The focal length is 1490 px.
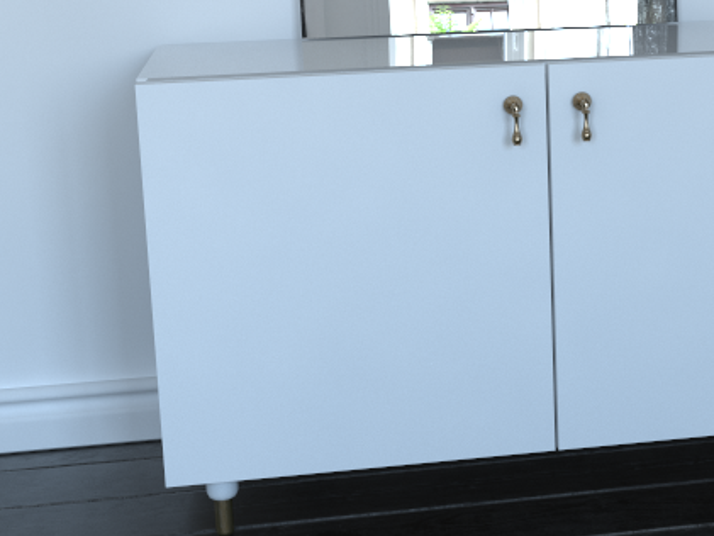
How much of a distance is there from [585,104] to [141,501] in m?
1.02

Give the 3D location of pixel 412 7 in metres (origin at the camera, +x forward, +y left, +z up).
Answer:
(2.68, -0.10, 0.47)

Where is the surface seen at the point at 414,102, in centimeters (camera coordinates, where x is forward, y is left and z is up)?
(221, -9, 25)

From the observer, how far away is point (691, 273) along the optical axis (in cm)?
230

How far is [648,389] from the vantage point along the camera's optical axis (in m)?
2.34

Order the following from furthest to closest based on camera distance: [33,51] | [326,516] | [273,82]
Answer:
[33,51] → [326,516] → [273,82]

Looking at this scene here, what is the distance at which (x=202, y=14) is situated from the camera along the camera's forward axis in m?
2.71

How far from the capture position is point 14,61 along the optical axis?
2.71 meters

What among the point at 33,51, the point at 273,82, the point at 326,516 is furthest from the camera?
the point at 33,51

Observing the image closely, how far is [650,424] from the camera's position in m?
2.36

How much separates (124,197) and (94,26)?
0.31 metres

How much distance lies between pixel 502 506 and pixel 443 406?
246 millimetres

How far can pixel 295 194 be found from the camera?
2230 mm

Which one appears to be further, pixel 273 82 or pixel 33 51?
pixel 33 51

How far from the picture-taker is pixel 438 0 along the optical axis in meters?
2.68

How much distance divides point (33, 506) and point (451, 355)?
791mm

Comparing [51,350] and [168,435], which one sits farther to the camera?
[51,350]

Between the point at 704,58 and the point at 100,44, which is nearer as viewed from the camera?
the point at 704,58

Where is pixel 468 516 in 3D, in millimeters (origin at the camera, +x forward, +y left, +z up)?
(2436, -182, -399)

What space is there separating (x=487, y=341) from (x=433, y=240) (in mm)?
183

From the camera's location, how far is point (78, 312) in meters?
2.83

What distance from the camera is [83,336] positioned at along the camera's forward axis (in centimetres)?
284

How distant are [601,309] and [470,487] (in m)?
0.43
